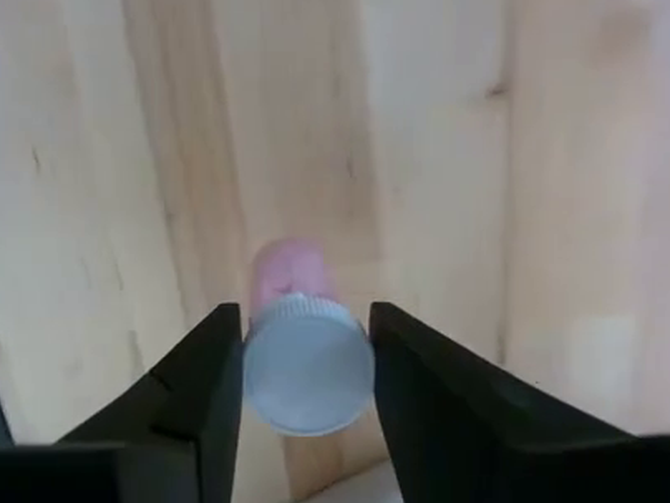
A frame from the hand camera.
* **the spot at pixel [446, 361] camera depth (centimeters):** 8.2
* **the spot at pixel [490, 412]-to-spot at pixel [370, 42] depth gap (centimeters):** 9.8
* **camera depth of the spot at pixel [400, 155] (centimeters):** 17.8
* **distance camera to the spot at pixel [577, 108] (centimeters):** 18.3
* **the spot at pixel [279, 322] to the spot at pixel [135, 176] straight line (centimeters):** 9.2
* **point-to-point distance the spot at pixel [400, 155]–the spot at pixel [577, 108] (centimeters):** 5.9
